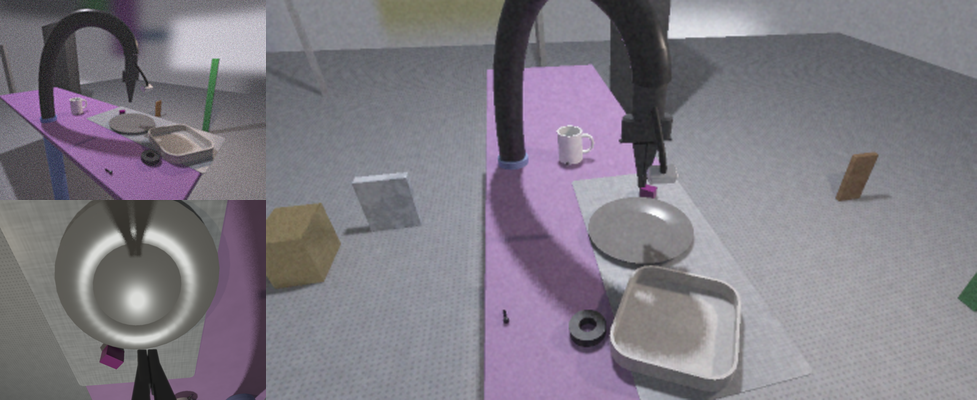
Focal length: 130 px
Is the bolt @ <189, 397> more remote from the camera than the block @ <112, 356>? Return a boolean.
True
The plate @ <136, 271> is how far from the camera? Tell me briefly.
The plate @ <136, 271> is at a depth of 20.2 cm.
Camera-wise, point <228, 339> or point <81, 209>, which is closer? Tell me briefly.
Point <228, 339> and point <81, 209> differ in depth, and the closer of them is point <81, 209>.
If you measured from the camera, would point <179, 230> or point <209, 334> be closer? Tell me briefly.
Of point <179, 230> and point <209, 334>, the shallower in depth is point <179, 230>.
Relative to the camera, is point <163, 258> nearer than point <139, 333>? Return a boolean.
True
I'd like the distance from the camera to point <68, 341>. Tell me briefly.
The distance between the lens and point <68, 341> is 27.3 cm.
